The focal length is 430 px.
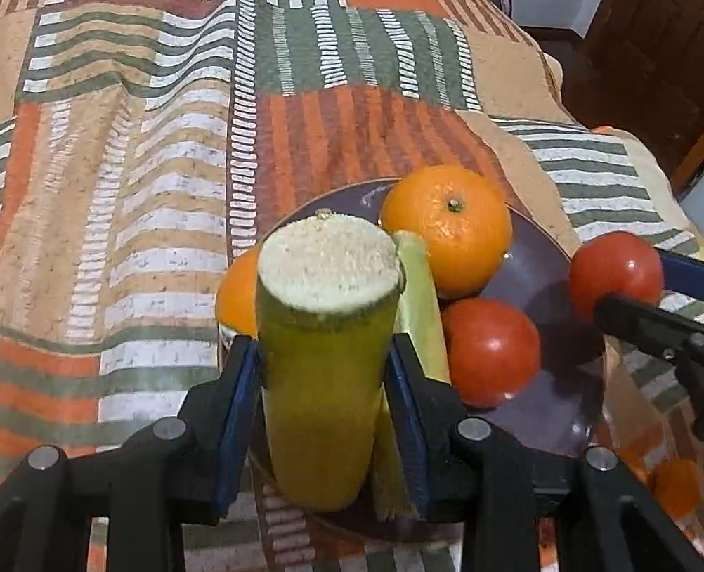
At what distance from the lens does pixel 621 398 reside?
20.9 cm

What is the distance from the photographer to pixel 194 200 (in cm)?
22.1

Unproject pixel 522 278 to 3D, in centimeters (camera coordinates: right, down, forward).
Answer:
(9.5, -0.2, 22.7)

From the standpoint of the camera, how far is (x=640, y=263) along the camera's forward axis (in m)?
0.150

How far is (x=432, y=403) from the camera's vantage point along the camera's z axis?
89mm

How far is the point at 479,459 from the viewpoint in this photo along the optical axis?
72 mm

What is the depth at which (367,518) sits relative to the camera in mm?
159

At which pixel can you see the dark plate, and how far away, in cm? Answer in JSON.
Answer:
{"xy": [542, 277], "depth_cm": 22.4}

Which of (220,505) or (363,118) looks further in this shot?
(363,118)

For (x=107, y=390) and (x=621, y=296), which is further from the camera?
(x=107, y=390)

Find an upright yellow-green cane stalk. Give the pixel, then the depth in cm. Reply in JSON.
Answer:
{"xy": [324, 347], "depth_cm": 9.7}

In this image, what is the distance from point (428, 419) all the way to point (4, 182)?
0.969 ft

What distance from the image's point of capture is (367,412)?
11.8 cm

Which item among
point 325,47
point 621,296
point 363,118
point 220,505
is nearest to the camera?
point 220,505

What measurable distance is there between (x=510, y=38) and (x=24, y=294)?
0.498 m

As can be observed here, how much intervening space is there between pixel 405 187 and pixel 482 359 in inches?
3.38

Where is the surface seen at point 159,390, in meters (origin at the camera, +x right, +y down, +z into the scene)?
(-0.084, 0.048, 0.174)

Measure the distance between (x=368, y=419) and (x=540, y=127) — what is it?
1.018 ft

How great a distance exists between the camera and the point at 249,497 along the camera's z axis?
0.165 meters
